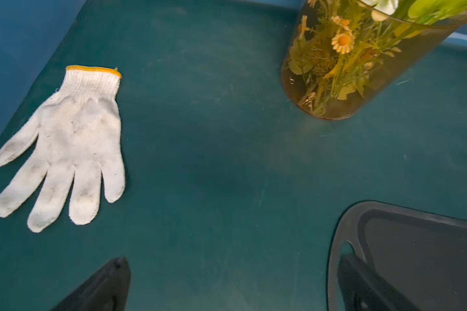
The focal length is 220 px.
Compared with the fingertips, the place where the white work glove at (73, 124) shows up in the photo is higher.
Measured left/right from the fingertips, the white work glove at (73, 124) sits 210 mm to the left.
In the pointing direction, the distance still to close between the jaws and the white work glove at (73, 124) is 194 mm.
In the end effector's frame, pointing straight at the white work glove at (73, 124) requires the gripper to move down.
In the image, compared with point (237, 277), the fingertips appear higher.
